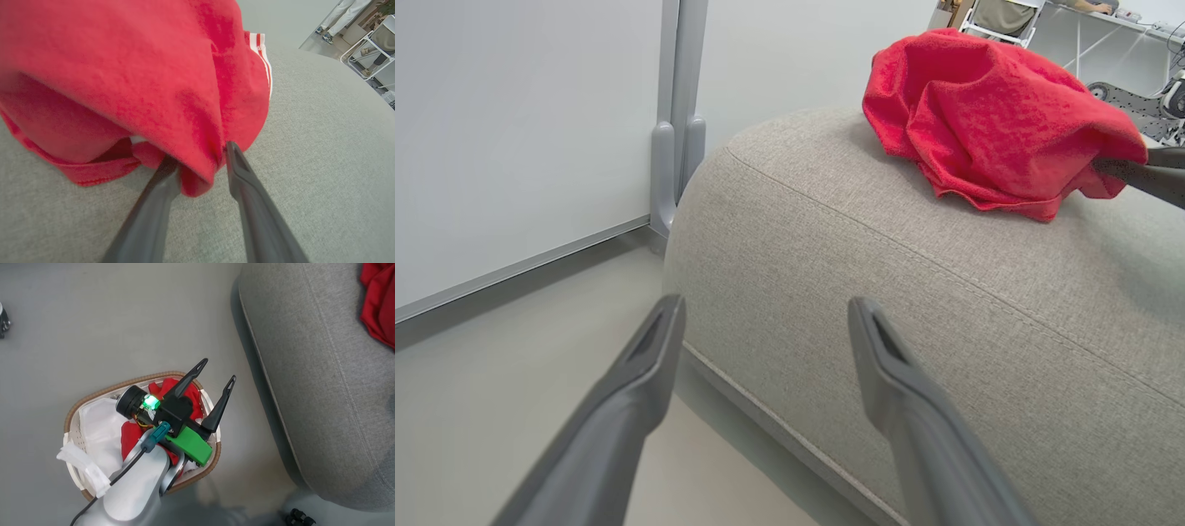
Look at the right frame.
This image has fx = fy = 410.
<question>Please tell me the depth of the grey seat seen at (971, 333) as seen from the camera.
1: 0.19 m
2: 0.27 m
3: 0.13 m</question>
<answer>2</answer>
<question>Please tell me the depth of the garment seen at (996, 118) as seen from the camera.
1: 0.45 m
2: 0.71 m
3: 0.28 m
4: 1.14 m</question>
<answer>3</answer>
<question>Please tell me the depth of the grey post seen at (674, 125) as seen from the camera.
1: 0.37 m
2: 0.65 m
3: 1.13 m
4: 1.97 m</question>
<answer>2</answer>
<question>Please tell me the depth of the white wall panel seen at (429, 167) as seen from the camera.
1: 0.40 m
2: 0.20 m</question>
<answer>1</answer>
<question>Check whether the garment seen at (996, 118) measures more than 0.082 m from side to side.
1: No
2: Yes</question>
<answer>2</answer>
<question>Find the real distance, not the image one, between the grey post seen at (674, 125) and the grey seat seen at (971, 333).
1: 1.04 m
2: 0.55 m</question>
<answer>2</answer>
